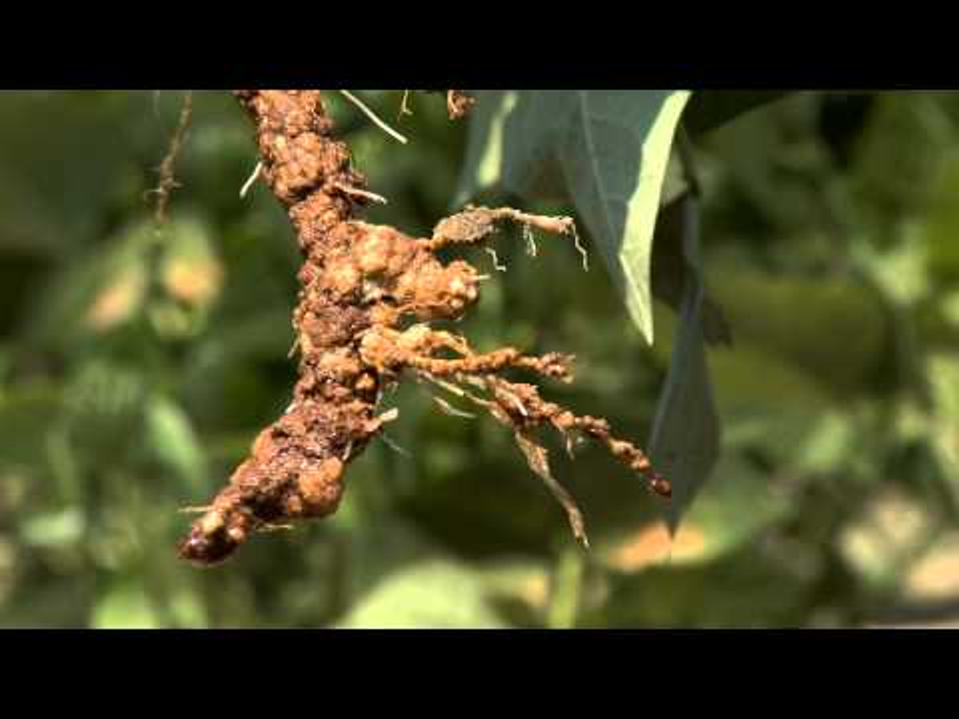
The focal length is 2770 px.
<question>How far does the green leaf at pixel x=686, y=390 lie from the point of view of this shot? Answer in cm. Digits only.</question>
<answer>48.9</answer>
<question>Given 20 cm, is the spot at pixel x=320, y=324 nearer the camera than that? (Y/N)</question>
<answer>N.</answer>
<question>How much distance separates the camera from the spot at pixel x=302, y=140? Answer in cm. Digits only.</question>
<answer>44.1</answer>
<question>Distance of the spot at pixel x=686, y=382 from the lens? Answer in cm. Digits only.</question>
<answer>48.8</answer>
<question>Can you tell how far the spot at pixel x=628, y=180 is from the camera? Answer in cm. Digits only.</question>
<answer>46.5</answer>
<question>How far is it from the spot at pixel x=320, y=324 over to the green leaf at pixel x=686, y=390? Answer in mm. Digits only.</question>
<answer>86</answer>
